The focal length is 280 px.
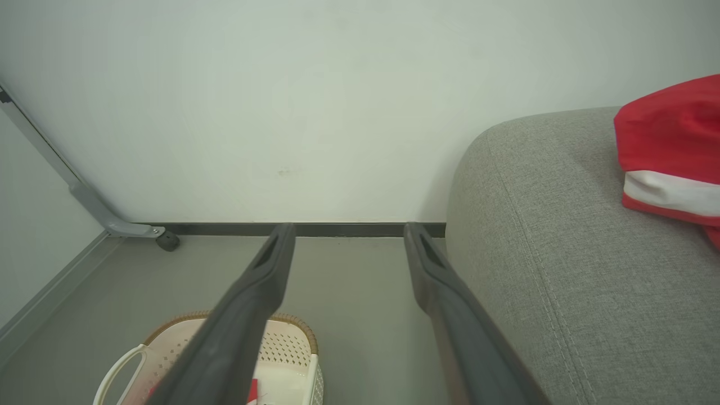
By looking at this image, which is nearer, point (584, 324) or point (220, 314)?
point (220, 314)

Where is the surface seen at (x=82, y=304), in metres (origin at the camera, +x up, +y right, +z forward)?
(-0.219, -0.745, 0.703)

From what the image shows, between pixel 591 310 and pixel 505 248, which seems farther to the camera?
pixel 505 248

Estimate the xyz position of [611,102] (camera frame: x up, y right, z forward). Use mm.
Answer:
(184, 384, 410)

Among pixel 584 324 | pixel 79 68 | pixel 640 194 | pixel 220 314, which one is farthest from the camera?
pixel 79 68

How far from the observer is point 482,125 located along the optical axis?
47.6 cm

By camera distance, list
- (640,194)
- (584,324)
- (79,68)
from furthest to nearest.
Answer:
(79,68), (640,194), (584,324)

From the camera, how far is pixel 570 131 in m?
0.322

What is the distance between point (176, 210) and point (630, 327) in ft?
3.076

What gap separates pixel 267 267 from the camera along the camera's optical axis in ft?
0.299

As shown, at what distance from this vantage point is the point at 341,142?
0.549 m

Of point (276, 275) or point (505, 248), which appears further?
point (505, 248)

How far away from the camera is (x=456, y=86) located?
0.442 m

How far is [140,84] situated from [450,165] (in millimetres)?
637

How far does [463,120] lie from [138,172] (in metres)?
0.792

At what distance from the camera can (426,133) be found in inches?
19.95

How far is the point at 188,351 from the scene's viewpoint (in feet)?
0.206

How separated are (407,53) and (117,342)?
846mm

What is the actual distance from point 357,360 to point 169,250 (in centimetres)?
65.1

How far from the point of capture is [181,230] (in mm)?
833

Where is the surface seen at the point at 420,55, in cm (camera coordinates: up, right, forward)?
(25.7, 9.0, 42.1)

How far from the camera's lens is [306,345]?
440mm

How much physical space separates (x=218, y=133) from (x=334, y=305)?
44.4 centimetres
